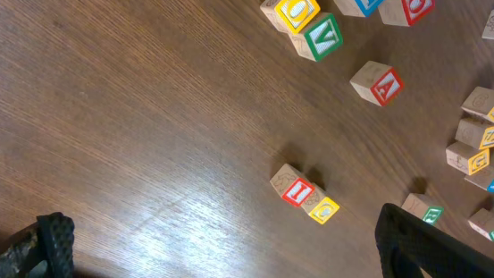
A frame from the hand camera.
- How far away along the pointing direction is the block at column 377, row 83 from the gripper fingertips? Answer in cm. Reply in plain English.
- 19.8cm from the fingertips.
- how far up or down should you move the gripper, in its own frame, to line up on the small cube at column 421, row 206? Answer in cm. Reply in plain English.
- Shift 19.7cm down.
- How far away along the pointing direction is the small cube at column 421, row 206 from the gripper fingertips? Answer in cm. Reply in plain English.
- 23.0cm from the fingertips.
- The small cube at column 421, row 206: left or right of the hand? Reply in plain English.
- Looks like right.
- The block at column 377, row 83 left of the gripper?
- no
